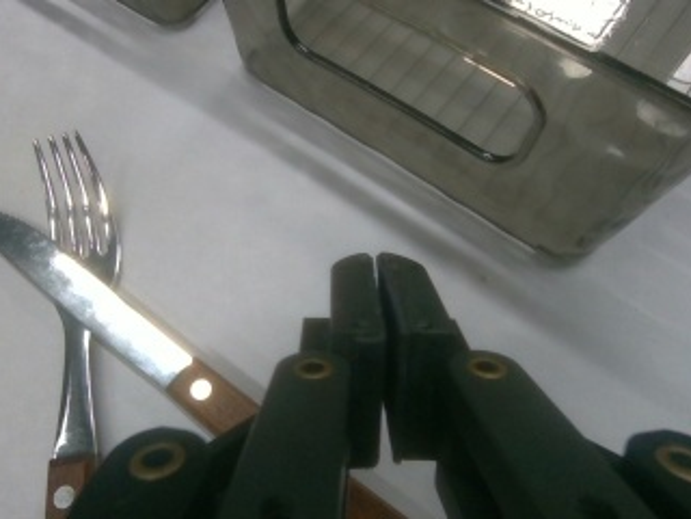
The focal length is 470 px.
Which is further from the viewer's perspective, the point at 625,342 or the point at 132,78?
the point at 132,78

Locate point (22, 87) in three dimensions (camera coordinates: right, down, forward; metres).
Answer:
(-0.135, -0.072, 0.191)

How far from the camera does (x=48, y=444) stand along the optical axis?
140 millimetres

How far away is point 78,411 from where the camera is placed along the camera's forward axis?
14.1 centimetres

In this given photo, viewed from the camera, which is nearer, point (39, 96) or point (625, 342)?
point (625, 342)

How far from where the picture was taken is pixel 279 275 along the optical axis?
15.7 centimetres

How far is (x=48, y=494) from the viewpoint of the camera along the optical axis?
0.127m

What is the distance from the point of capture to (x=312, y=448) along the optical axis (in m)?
0.052

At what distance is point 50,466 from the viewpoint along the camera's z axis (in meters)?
0.131

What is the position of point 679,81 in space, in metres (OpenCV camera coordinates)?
(0.063, -0.034, 0.090)

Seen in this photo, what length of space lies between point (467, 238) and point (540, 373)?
0.048 meters

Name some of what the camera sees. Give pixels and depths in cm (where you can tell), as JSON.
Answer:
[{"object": "empty smoky clear plastic bin", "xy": [566, 139]}, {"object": "wooden-handled steel fork", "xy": [74, 325], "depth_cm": 15.0}, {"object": "serrated steel knife", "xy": [106, 314], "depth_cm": 15.0}]

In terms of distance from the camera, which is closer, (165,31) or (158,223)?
(158,223)

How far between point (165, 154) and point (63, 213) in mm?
42

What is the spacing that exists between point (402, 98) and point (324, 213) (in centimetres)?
5.5

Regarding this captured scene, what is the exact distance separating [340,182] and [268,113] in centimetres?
4.2

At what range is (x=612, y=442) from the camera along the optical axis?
13.5 centimetres

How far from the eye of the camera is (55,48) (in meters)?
0.198
